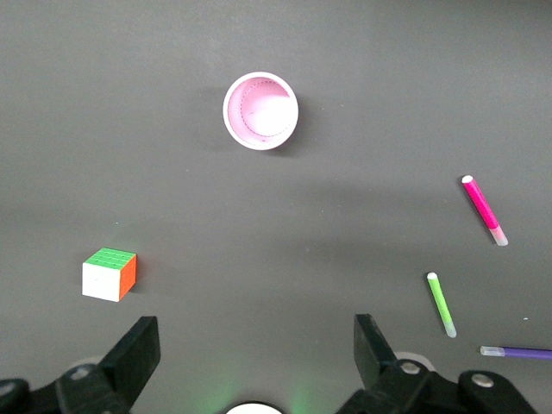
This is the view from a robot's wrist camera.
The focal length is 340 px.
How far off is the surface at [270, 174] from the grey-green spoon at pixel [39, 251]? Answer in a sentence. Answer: I can't find the grey-green spoon in this picture.
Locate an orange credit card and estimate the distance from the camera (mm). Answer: I can't spot any orange credit card.
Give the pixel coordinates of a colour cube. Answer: [110, 272]
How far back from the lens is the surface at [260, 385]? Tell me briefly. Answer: Estimated at 653 mm.
